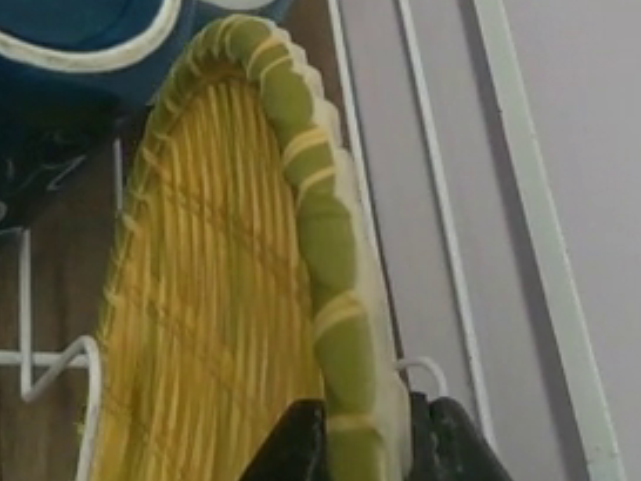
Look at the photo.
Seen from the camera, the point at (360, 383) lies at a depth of 78 mm.
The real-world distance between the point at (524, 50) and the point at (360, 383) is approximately 295 mm.
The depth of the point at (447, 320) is 364 mm.
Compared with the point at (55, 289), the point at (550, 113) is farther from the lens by 59 mm.
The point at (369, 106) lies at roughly 409 mm from the camera.
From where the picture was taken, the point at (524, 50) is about 350 mm away.
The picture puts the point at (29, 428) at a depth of 264 mm.
